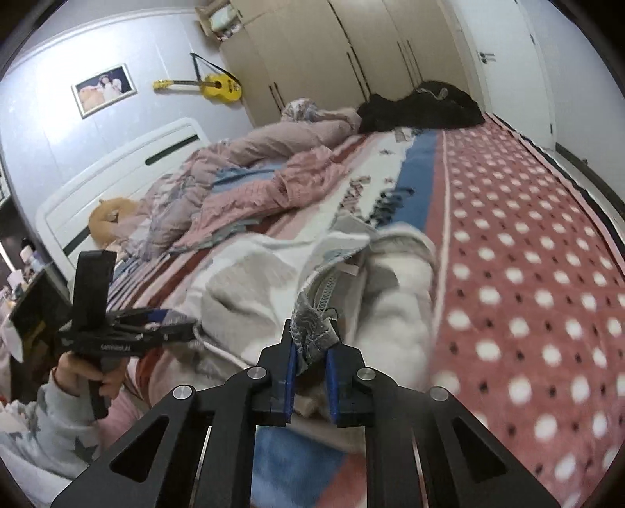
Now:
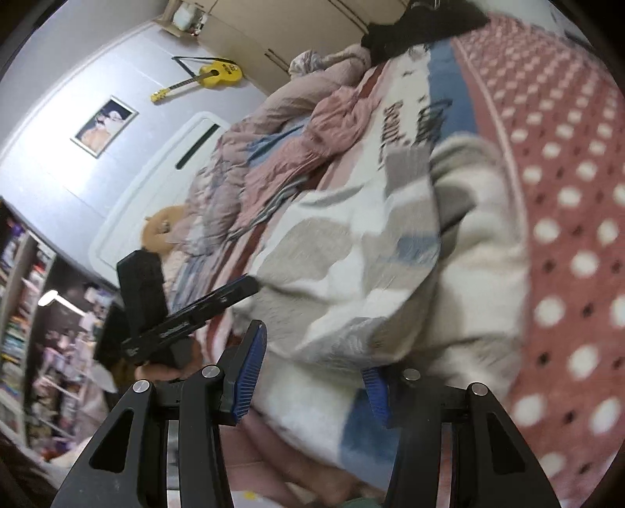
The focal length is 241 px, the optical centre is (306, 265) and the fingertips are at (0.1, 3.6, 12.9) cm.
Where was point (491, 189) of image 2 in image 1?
[414, 278]
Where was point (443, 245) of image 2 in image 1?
[362, 309]
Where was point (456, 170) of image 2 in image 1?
[391, 255]
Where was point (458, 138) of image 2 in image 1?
[403, 228]
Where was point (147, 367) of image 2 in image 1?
[72, 357]
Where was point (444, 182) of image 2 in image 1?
[376, 262]
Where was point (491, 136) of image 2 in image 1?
[433, 233]
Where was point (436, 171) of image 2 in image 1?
[373, 250]
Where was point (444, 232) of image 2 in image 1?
[365, 300]
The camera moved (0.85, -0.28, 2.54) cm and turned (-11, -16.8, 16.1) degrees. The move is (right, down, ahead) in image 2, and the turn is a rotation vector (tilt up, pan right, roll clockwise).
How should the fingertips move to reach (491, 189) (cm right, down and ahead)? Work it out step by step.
Same point in image 1: (414, 278)
Lens distortion: too large to triangulate
Depth ≈ 11.2 cm
Right of the camera ≈ 11.5 cm
Down from the camera ≈ -4.7 cm
Offset = (right, down, depth) - fingertips = (11.5, -4.7, 11.2) - (0.1, 3.6, 12.9) = (11.4, -8.3, -1.7) cm
Between the fingers? no
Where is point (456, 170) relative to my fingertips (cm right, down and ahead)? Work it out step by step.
Same point in image 1: (391, 255)
Lens distortion: too large to triangulate
Depth ≈ 13.1 cm
Right of the camera ≈ 10.2 cm
Down from the camera ≈ -6.4 cm
Offset = (right, down, depth) - fingertips = (10.2, -6.4, 13.1) - (0.1, 3.6, 12.9) = (10.1, -10.0, 0.2) cm
Between the fingers? no
